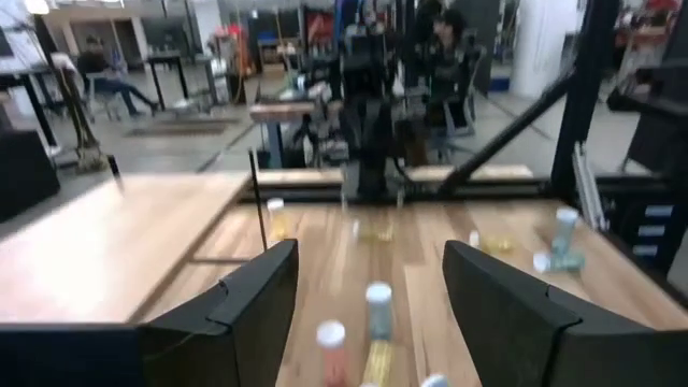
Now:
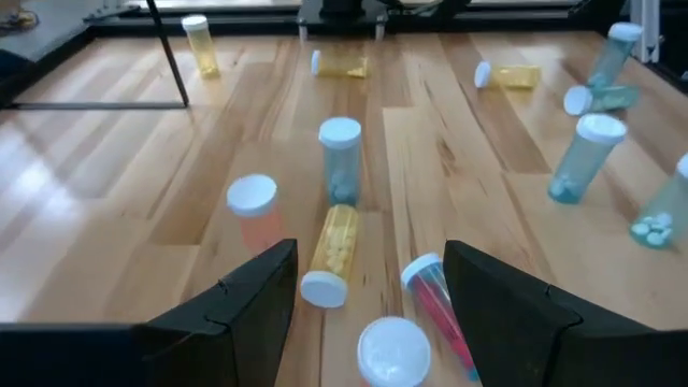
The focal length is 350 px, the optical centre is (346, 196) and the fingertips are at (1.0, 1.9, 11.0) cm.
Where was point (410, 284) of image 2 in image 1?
out of view
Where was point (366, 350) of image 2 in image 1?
out of view
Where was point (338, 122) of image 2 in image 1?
[378, 286]
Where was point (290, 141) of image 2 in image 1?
[341, 290]
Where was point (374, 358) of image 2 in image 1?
out of view
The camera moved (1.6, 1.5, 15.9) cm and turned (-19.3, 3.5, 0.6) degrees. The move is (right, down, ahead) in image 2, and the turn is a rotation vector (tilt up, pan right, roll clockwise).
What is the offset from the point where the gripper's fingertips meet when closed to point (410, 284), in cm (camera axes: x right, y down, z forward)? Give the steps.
In image 1: out of view, so can't triangulate
Depth by eye ≈ 19.4 cm
Right of the camera = (x - centre x) · depth / focal length = (410 - 346) · 19.4 / 350 = 3.5 cm
Down from the camera = (y - centre y) · depth / focal length = (284 - 196) · 19.4 / 350 = 4.9 cm
From the fingertips = (right, down, depth) - fingertips = (3.5, 4.9, 19.4) - (1.0, 1.9, 11.0) = (2.5, 3.0, 8.4) cm
Would the fingertips close on that exact spot? no
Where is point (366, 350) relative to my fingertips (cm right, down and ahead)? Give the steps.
In image 1: out of view, so can't triangulate
Depth by eye ≈ 12.3 cm
Right of the camera = (x - centre x) · depth / focal length = (366 - 346) · 12.3 / 350 = 0.7 cm
Down from the camera = (y - centre y) · depth / focal length = (350 - 196) · 12.3 / 350 = 5.4 cm
From the fingertips = (right, down, depth) - fingertips = (0.7, 5.4, 12.3) - (1.0, 1.9, 11.0) = (-0.3, 3.5, 1.3) cm
Would the fingertips close on that exact spot? no
